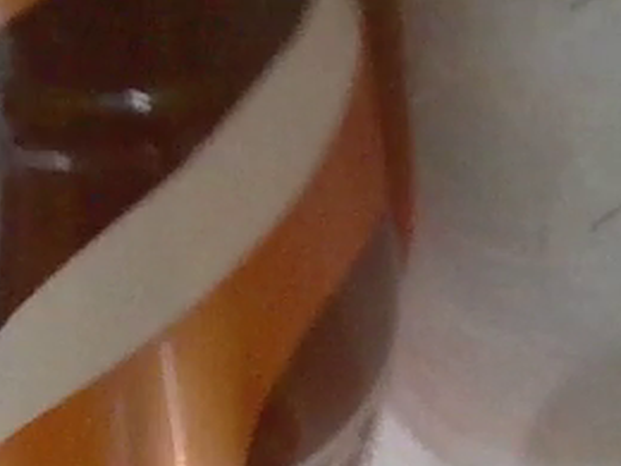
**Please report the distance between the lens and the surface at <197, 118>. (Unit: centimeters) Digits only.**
6.5

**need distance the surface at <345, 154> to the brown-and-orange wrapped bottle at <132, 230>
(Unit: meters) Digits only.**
0.018

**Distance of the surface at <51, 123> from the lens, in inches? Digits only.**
2.5

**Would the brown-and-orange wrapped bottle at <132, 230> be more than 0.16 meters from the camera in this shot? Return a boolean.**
false

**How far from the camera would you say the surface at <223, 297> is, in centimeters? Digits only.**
7.0

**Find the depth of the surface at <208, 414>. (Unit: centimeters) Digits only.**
7.3

